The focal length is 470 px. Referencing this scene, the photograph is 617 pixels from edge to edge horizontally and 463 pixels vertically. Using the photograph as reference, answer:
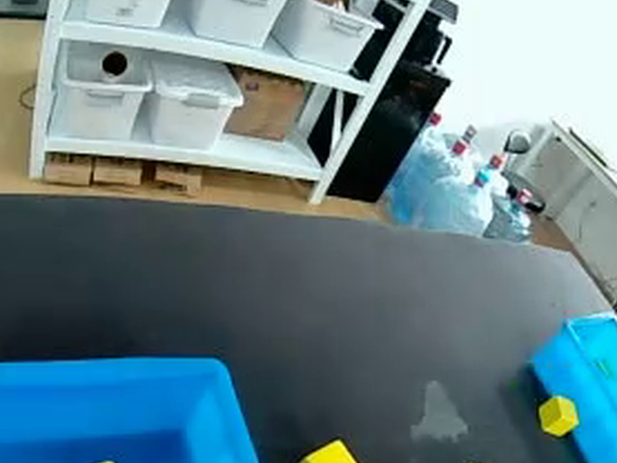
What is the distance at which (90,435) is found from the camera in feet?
0.778

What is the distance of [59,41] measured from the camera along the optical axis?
117.2 centimetres

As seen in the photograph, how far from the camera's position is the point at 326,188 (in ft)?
6.324

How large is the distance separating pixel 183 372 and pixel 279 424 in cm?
10.6

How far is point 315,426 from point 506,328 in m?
0.323

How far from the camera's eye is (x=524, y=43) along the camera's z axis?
7.688ft

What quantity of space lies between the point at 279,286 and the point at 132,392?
20.3cm

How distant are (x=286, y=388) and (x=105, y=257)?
17.9 cm

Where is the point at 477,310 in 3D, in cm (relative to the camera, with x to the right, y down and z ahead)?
(20.5, 9.0, 53.4)

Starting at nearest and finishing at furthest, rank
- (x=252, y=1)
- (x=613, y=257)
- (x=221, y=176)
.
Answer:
(x=252, y=1)
(x=221, y=176)
(x=613, y=257)

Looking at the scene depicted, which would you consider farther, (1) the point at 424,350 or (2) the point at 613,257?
(2) the point at 613,257

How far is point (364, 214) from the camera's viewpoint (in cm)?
205.2

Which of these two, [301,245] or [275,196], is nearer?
[301,245]

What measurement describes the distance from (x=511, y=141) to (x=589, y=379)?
6.939ft

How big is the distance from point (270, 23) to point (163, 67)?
393mm

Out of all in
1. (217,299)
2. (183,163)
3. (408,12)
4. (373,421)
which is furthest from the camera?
(183,163)

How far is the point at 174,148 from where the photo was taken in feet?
5.162

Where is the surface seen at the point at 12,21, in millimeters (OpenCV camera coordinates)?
(-1800, -1401, 2299)

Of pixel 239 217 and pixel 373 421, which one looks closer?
pixel 373 421

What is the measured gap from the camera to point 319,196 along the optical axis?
194.0 cm

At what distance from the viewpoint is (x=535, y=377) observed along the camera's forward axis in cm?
48.7

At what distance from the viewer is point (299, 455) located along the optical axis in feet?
0.974

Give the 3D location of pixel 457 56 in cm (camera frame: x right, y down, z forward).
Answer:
(78.8, -94.9, 229.4)
